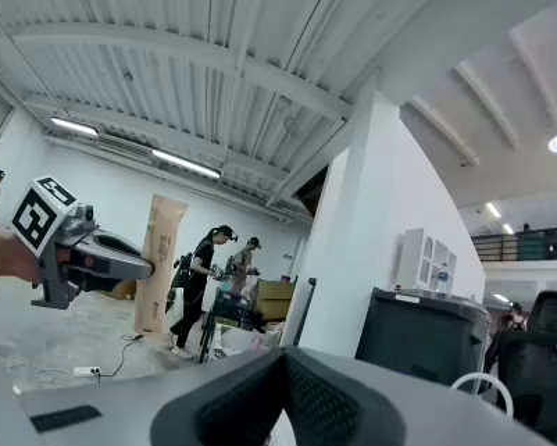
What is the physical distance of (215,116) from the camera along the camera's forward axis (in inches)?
98.22

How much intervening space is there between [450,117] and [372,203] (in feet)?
17.154

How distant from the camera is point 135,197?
3.882m

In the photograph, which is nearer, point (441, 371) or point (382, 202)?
point (441, 371)

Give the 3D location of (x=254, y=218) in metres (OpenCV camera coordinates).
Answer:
(-0.511, -0.094, 4.517)

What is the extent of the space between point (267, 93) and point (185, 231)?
3158mm

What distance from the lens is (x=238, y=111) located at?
2.312 m

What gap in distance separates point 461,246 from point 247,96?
3608 mm

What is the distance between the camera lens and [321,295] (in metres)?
1.060

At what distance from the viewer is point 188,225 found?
413.8 centimetres

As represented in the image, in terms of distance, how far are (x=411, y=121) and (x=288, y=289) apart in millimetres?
4901

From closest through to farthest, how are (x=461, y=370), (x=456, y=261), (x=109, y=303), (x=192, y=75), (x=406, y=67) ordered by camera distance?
(x=461, y=370) → (x=406, y=67) → (x=192, y=75) → (x=456, y=261) → (x=109, y=303)

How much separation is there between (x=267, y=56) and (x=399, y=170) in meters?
1.983

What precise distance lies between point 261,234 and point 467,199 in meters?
5.450

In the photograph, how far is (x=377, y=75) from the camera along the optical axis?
133.5 cm

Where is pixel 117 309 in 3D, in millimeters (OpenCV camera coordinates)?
(-2602, 1324, 2712)

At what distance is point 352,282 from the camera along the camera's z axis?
39.15 inches

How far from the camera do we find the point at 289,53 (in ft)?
4.803

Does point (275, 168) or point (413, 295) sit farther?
point (275, 168)

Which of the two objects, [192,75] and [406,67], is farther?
[192,75]

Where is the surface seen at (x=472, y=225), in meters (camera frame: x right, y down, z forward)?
(5.188, -0.041, 4.378)

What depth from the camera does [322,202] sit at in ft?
6.833

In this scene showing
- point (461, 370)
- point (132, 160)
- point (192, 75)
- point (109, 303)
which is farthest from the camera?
point (132, 160)
